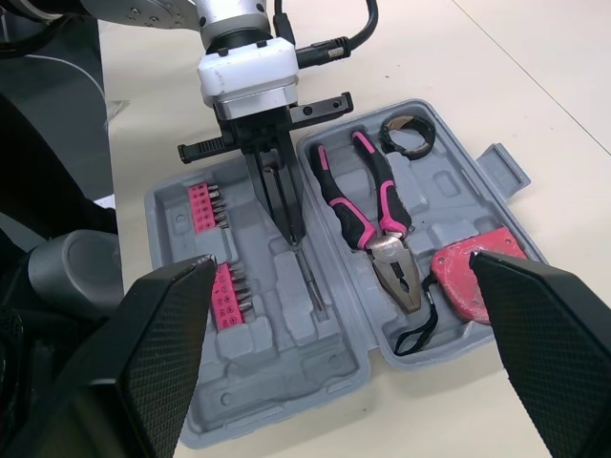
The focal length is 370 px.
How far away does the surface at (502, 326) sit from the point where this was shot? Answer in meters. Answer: About 0.087 meters.
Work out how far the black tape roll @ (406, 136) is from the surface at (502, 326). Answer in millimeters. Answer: I'd say 246 millimeters.
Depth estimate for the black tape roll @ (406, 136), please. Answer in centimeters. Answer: About 31.0 centimeters from the camera.
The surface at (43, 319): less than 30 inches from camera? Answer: yes
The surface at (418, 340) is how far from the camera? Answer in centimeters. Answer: Approximately 23.2 centimeters.
